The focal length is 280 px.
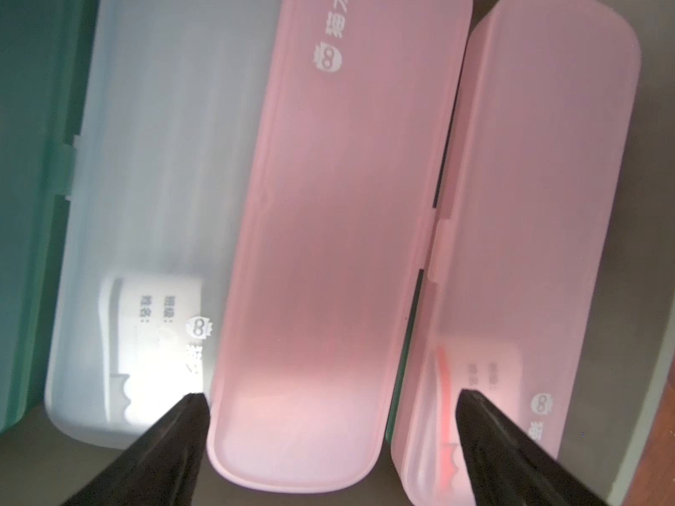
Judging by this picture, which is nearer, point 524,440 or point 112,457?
point 524,440

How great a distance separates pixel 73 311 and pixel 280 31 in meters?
0.138

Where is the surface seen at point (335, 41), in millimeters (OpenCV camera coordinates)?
(-1, -76, 109)

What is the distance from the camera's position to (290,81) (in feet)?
0.355

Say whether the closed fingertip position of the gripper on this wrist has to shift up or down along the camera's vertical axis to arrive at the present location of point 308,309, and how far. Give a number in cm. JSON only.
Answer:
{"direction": "up", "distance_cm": 2.9}

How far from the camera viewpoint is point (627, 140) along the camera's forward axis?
13.2cm

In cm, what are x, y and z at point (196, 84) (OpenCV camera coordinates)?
(-6.0, -6.7, 12.0)

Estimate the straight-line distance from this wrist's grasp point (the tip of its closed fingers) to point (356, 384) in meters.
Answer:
0.028

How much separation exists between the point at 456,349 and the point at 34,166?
0.182 meters

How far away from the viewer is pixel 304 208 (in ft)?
0.369

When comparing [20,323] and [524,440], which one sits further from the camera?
[20,323]

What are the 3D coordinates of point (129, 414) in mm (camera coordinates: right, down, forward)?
(-94, 68, 129)

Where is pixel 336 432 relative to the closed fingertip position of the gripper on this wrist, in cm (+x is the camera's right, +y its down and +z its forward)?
(-0.2, 2.2, 2.7)

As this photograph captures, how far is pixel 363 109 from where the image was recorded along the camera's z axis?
0.372 ft

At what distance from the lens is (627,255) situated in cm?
13.2

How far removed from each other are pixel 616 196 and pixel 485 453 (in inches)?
5.31

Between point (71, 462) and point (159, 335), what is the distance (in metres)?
0.060

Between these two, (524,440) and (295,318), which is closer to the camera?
(524,440)

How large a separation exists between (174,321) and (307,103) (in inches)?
4.15

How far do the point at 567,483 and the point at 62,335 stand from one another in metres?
0.181

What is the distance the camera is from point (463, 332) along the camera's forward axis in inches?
4.93

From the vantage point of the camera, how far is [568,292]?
0.129 meters

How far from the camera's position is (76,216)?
0.119m

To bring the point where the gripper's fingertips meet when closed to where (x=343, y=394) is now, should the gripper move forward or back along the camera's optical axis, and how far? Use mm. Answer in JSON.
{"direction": "forward", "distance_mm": 26}

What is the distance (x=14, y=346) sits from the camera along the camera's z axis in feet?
0.365
